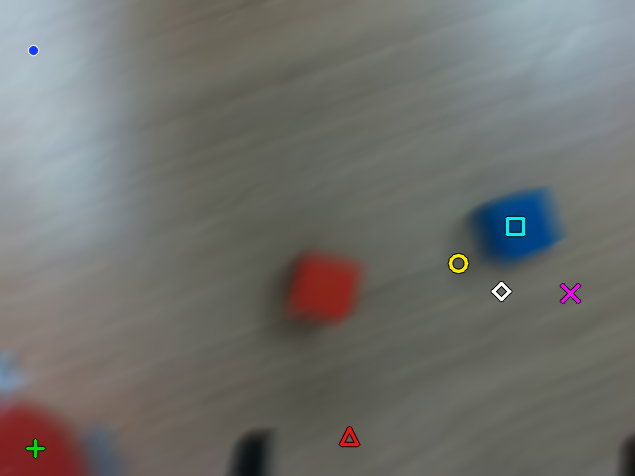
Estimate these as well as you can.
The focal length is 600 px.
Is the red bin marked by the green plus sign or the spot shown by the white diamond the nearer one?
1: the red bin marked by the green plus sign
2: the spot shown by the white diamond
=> 1
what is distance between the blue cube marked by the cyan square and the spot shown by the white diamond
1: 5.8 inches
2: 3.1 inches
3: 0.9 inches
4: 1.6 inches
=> 4
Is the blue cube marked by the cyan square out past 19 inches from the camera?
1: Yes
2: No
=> 2
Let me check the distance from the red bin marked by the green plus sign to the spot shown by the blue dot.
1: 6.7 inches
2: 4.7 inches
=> 1
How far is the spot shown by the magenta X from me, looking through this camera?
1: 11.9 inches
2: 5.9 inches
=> 1
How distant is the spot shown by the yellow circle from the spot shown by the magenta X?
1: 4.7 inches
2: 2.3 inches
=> 2
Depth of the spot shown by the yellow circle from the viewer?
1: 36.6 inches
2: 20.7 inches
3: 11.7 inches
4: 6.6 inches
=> 3
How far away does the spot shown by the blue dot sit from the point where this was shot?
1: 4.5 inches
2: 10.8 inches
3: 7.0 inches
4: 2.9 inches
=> 2
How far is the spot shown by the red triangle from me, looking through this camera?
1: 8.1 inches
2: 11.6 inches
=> 2
